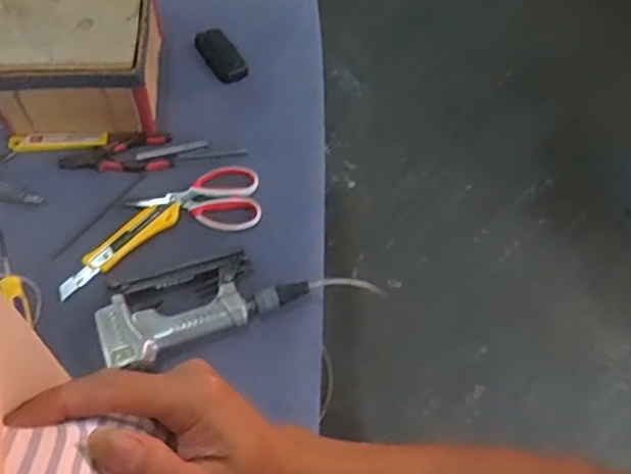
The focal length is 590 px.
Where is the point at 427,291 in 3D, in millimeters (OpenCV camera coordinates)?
(308, 150, 1622)

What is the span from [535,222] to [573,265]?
6.29 inches

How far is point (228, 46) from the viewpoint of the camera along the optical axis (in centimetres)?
98.4

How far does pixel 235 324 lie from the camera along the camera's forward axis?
0.704m

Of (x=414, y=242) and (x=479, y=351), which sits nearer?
(x=479, y=351)

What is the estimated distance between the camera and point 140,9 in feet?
2.757

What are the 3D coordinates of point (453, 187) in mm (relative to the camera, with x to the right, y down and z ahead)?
(414, -148, 1764)

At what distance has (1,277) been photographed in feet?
2.381

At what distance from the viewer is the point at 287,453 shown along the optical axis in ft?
1.033

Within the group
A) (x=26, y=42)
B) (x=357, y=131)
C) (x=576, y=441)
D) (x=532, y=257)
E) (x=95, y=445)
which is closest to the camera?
(x=95, y=445)

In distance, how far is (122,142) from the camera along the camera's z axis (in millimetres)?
848

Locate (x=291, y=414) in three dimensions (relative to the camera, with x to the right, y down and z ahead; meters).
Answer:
(-0.030, 0.220, 0.731)

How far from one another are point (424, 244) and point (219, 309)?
109.8cm

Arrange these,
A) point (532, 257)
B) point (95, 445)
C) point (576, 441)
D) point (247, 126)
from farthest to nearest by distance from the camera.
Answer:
point (532, 257)
point (576, 441)
point (247, 126)
point (95, 445)

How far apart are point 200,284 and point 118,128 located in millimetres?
281

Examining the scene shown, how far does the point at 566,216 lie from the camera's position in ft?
5.542

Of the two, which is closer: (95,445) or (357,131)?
(95,445)

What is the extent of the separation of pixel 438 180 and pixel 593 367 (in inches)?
26.42

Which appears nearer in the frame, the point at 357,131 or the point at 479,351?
the point at 479,351

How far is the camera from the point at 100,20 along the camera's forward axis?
2.712 feet

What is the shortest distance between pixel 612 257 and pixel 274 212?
1237mm

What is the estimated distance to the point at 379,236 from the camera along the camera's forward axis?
1712 millimetres

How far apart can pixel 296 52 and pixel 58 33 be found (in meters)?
0.369
